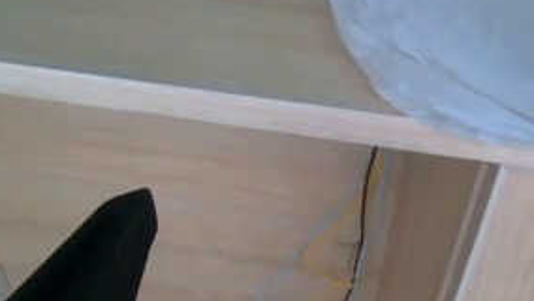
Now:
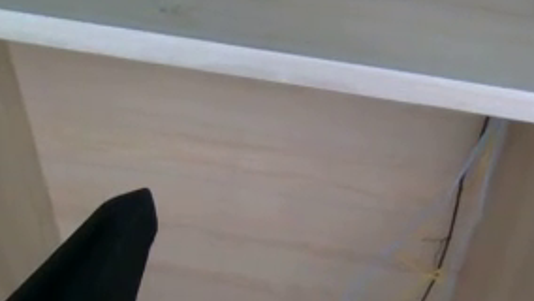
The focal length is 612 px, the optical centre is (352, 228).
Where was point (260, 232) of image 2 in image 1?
[172, 239]
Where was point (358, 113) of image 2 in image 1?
hidden
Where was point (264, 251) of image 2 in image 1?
[178, 258]
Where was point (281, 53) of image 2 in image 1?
out of view
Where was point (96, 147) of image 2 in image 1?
out of view
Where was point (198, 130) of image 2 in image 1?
[94, 136]
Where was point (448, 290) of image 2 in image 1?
[367, 297]
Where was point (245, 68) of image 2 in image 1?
out of view
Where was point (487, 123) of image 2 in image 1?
hidden
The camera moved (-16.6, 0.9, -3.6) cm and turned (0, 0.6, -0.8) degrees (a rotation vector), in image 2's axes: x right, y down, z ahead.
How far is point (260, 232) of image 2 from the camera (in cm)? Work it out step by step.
In image 1: (172, 239)
Lens distortion: small
With the camera's turn undone = (172, 239) rotated by (0, -0.6, 0.8) degrees = (165, 236)
Shift in x = 165 - 260 = -95 px
Pixels from centre = 165 - 352 = -187 px
Depth = (focal length · move right - pixels from centre · move ahead) / shift = (612 · (-16.6) - (-187) · (-3.6)) / (-95) = (-10159.2 - 673.2) / (-95) = -10832.4 / (-95) = 114.0 cm
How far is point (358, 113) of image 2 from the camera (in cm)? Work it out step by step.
In image 1: hidden, so can't triangulate
Depth by eye ≈ 95.4 cm
